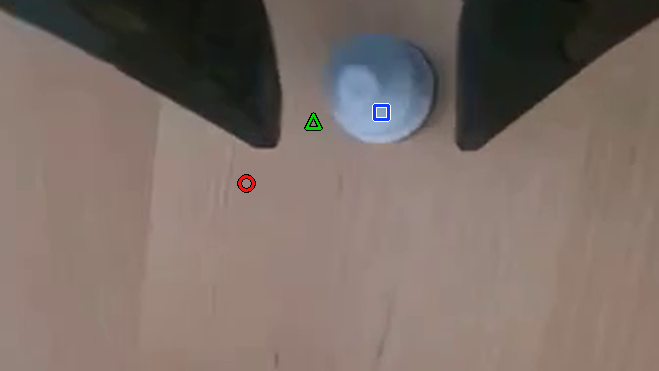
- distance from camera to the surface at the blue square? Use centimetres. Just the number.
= 11.5
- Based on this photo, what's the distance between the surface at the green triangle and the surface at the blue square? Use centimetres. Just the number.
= 2.7
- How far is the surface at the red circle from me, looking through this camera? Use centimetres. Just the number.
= 14.4
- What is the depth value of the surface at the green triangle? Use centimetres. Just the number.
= 13.8
